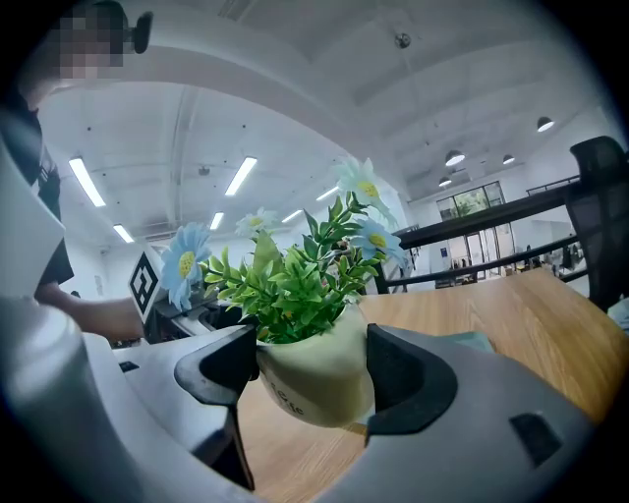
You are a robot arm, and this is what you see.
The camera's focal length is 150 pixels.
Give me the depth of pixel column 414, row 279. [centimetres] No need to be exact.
That's 67 centimetres.
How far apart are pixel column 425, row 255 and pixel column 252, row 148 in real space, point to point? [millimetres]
It comes to 5018 millimetres.
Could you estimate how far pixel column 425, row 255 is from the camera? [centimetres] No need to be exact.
348 centimetres, roughly.
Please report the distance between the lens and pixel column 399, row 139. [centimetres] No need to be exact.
I'd estimate 313 centimetres.
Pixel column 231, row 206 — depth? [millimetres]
Around 4759 millimetres.
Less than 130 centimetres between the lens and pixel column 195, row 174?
no
